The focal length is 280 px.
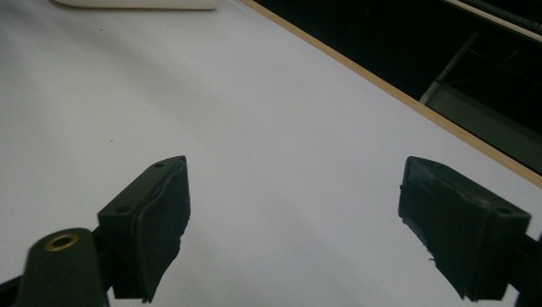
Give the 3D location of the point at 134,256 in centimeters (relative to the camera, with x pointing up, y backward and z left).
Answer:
(-2.4, -6.3, 3.1)

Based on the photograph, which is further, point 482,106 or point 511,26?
point 482,106

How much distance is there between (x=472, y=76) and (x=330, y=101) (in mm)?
1461

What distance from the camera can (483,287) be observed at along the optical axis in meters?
0.067

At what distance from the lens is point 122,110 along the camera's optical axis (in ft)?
0.740

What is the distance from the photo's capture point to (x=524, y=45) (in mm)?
840

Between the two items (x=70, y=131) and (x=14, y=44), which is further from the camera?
(x=14, y=44)

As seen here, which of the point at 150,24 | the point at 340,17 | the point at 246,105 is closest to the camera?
the point at 246,105

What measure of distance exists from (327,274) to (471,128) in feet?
5.577

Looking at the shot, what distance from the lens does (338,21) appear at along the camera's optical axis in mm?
1439

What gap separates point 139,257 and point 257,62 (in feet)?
1.087

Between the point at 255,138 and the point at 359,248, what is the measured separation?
4.83 inches

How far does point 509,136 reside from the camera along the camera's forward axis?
1391mm

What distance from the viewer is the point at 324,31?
1.494 metres

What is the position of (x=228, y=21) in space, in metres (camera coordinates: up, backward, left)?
(0.210, -0.441, 0.067)

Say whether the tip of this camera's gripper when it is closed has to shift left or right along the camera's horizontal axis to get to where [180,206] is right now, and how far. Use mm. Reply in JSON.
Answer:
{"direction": "left", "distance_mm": 37}

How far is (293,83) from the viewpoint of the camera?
347 mm

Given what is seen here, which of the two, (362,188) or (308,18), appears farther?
(308,18)

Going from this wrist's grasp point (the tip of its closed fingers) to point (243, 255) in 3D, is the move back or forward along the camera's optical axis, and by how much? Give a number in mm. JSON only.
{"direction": "forward", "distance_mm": 54}

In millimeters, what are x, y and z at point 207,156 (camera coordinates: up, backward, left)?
(-3, -216, 49)

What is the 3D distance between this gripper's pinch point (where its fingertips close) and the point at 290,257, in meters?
0.085

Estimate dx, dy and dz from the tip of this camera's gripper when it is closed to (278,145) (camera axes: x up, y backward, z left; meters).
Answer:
(0.014, -0.138, 0.002)

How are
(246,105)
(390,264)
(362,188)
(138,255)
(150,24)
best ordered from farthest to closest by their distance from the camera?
(150,24), (246,105), (362,188), (390,264), (138,255)

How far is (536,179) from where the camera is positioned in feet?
1.294

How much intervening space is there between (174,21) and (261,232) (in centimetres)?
33.3

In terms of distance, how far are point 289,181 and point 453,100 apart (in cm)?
162.0

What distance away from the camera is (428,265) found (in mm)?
200
